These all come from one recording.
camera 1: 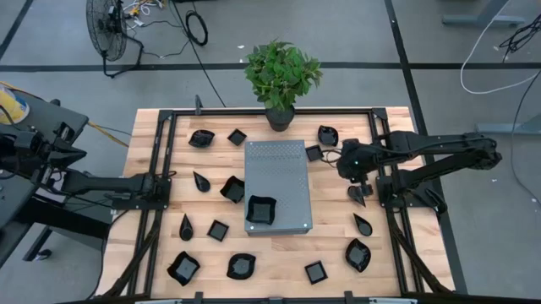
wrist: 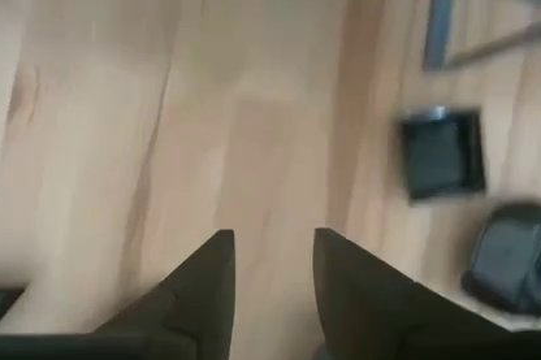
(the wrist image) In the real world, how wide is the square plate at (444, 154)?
5.8 cm

